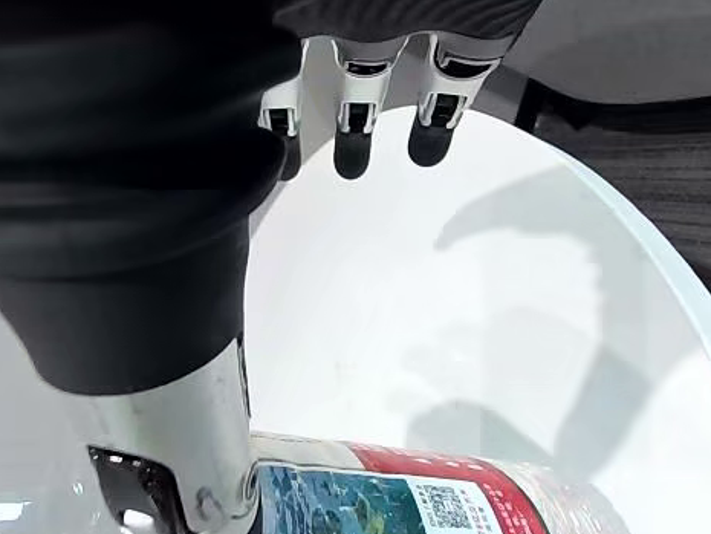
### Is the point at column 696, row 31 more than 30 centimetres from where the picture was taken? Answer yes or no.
yes

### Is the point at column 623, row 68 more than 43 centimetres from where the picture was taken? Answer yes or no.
yes

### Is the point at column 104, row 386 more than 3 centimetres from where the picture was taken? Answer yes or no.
yes

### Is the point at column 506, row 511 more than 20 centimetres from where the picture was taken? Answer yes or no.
no

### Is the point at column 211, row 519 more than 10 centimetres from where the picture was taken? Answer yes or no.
no

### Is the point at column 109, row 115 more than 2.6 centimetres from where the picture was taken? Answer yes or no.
yes

